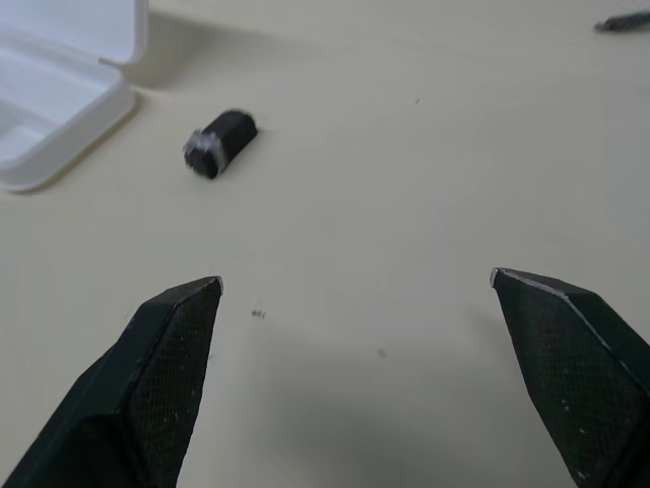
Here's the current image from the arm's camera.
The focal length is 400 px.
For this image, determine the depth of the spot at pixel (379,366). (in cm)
9.9 cm
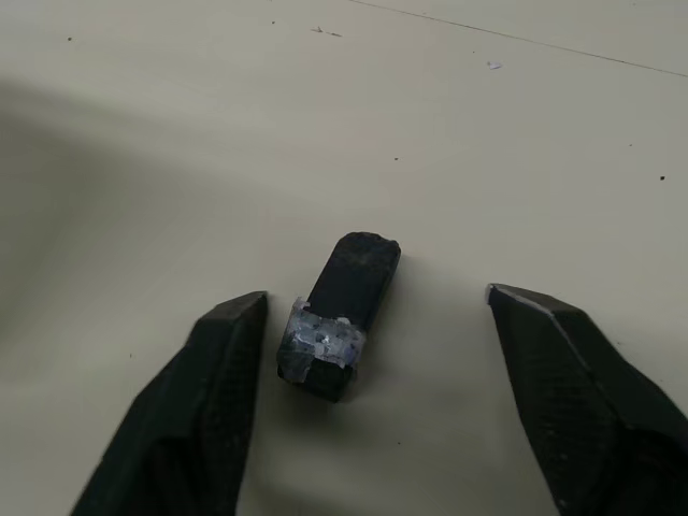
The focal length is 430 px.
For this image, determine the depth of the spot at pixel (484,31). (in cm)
16.7 cm
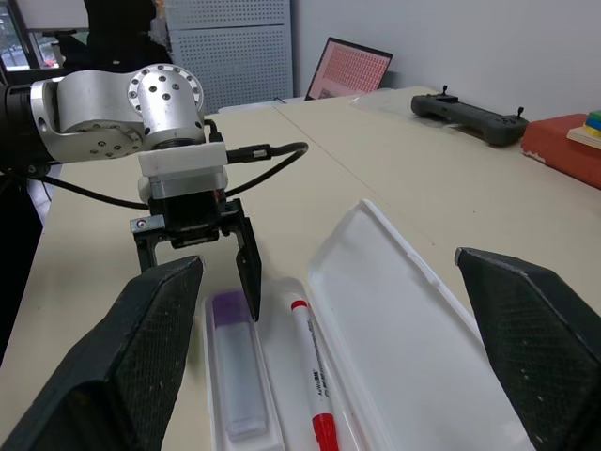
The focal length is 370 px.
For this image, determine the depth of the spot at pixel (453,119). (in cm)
68.5 cm
